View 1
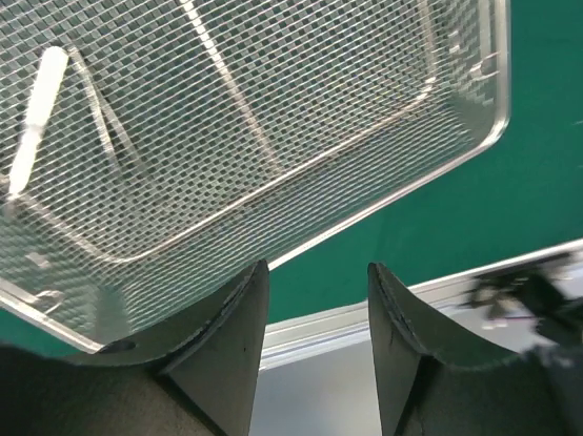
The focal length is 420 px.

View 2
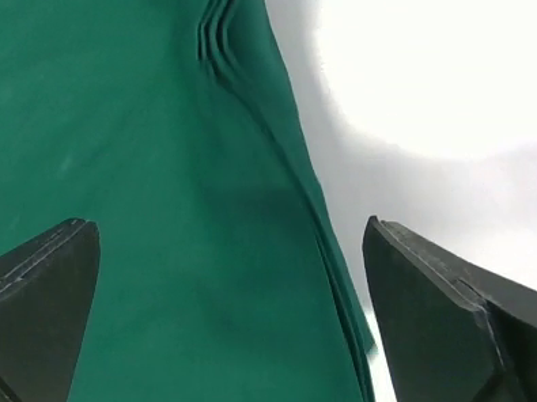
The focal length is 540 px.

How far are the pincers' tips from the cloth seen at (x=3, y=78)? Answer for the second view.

It's 0.166 m.

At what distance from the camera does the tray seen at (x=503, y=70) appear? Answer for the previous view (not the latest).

Roughly 0.283 m.

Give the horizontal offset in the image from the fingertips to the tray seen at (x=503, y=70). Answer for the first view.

Something like 0.119 m to the right.

